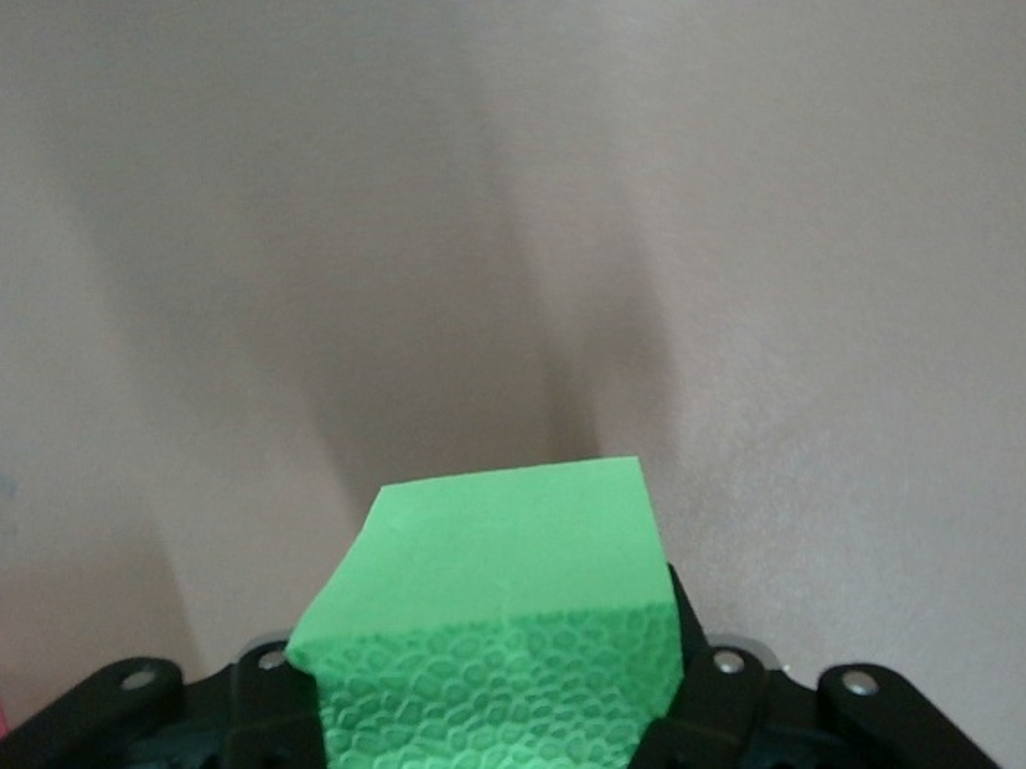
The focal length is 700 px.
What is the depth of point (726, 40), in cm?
17.4
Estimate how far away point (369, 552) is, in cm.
12.7
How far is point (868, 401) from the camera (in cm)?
18.8
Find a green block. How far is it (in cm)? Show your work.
Position in the image: (491, 635)
Edge pixels: (288, 654), (675, 611)
Apparent span = sqrt((675 - 288)**2 + (654 - 611)**2) = 389 px
True span ~ 5.9 cm
Distance = focal length * true span / apparent span = 700 * 5.9 / 389 = 10.6 cm
